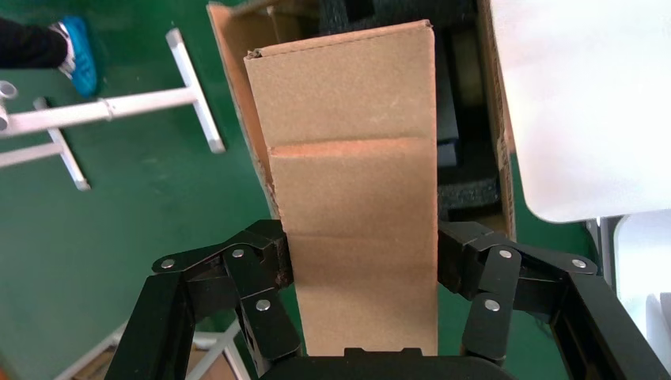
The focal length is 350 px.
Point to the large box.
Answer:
[494,119]

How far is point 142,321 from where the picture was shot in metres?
0.089

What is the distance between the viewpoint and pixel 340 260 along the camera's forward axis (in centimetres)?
13.2

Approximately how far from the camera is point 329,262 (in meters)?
0.133

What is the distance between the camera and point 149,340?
0.083 metres

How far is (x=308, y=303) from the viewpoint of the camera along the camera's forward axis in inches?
5.65

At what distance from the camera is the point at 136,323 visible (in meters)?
0.089
